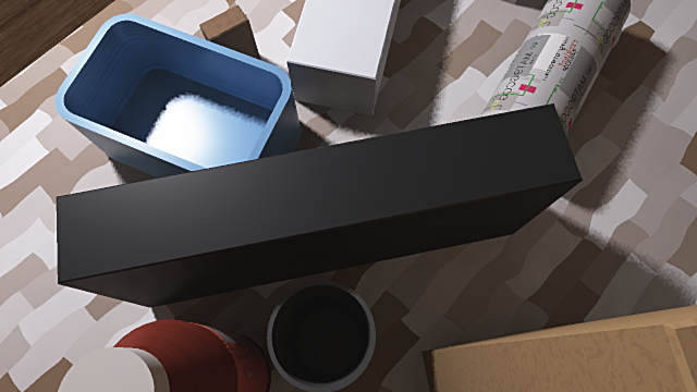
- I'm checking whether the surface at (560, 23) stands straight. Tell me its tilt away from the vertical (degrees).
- ~63 deg
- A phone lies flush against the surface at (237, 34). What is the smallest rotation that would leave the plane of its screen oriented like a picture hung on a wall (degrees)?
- ~0 deg
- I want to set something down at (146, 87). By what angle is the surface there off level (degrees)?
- ~0 deg
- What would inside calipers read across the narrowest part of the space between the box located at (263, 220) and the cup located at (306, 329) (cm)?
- ~1.6 cm
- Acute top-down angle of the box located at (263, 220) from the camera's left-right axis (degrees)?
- ~11 deg
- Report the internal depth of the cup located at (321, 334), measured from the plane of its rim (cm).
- ~7.6 cm
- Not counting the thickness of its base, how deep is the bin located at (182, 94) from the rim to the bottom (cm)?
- ~5.4 cm
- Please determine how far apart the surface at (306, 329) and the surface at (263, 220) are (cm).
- ~11.0 cm
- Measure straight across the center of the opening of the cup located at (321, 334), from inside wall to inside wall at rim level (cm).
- ~4.6 cm
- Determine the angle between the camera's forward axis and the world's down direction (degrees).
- ~18 deg
